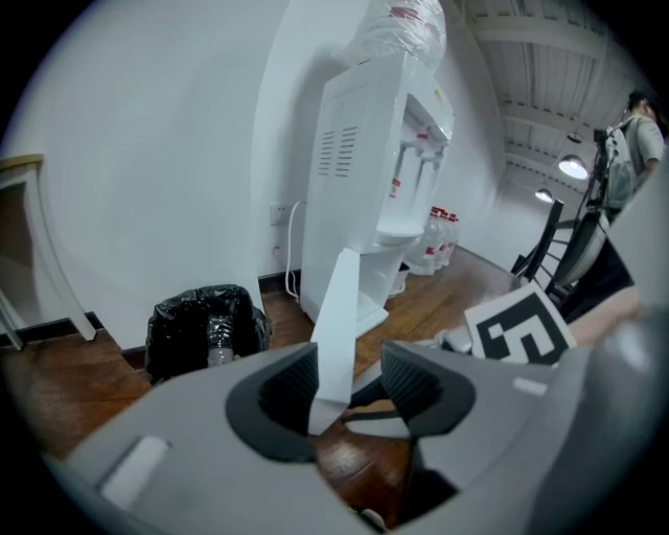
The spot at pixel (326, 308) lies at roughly 0.189 m from the camera.
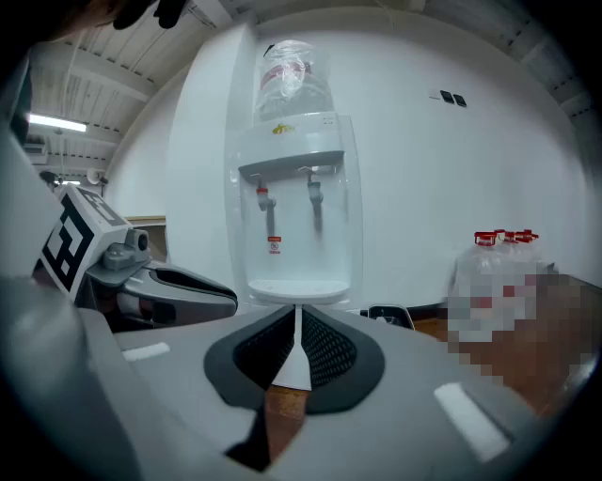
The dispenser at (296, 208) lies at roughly 0.313 m from the camera.
